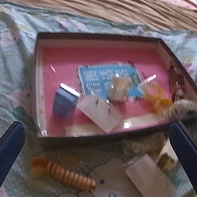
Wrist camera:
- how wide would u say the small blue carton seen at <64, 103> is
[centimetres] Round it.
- 3 centimetres
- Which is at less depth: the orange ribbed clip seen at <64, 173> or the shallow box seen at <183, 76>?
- the orange ribbed clip
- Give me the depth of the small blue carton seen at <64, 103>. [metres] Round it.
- 0.24 metres
